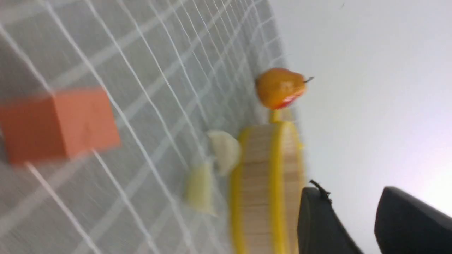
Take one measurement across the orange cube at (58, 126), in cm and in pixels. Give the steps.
True size: about 2.9 cm
Opposite edges: (52, 94), (64, 159)
Size in pixels = sqrt((64 - 52)^2 + (159 - 94)^2) = 66 px
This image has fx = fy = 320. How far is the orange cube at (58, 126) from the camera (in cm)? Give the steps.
Depth = focal length * true size / size in pixels = 320 * 2.9 / 66 = 14.1 cm
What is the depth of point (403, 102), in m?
0.778
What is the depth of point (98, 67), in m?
0.225
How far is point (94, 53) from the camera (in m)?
0.223
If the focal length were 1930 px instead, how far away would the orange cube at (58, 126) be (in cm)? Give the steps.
Depth = focal length * true size / size in pixels = 1930 * 2.9 / 66 = 84.8 cm
